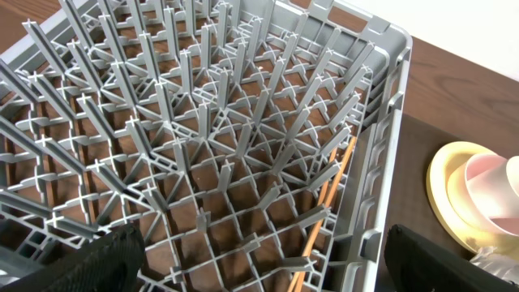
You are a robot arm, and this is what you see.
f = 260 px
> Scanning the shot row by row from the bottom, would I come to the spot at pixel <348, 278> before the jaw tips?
yes
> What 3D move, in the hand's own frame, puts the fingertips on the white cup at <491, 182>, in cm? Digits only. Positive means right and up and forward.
[+29.8, -11.9, +21.3]
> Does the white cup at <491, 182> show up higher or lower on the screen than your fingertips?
higher
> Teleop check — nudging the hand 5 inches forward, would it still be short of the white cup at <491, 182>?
yes
